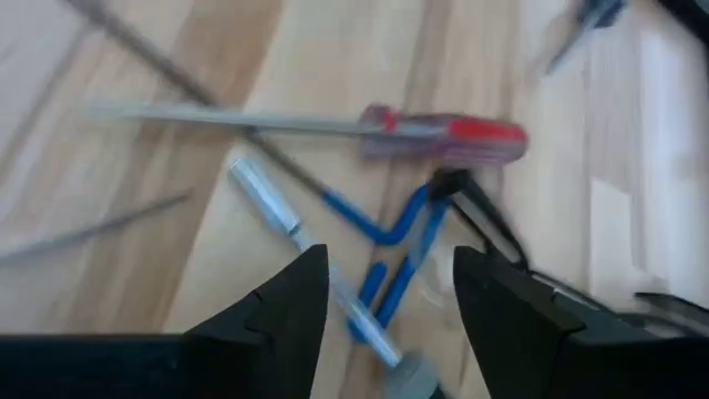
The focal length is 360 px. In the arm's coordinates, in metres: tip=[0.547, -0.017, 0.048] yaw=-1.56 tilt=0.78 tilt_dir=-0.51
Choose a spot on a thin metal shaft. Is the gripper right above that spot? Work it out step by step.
Thin metal shaft: pixel (195, 89)
Going straight down, the gripper lands at: (340, 273)
Error right in the picture ≈ -0.062 m
Error up in the picture ≈ 0.065 m
Picture right, in the arm's axes = (cos(yaw), sin(yaw)) = (cos(-1.56), sin(-1.56)) = (0.011, -1.000)
Picture up, in the arm's axes = (-sin(yaw), cos(yaw)) = (1.000, 0.011)
Move = error right * picture right + error up * picture up = -0.062 * (0.011, -1.000) + 0.065 * (1.000, 0.011) = (0.064, 0.063) m
Target = tip + move = (0.547, -0.017) + (0.064, 0.063) = (0.611, 0.046) m
Distance to move = sqrt(0.064^2 + 0.063^2) = 0.090 m
Lined up (within 0.02 m)? 0.090 >= 0.02, so no
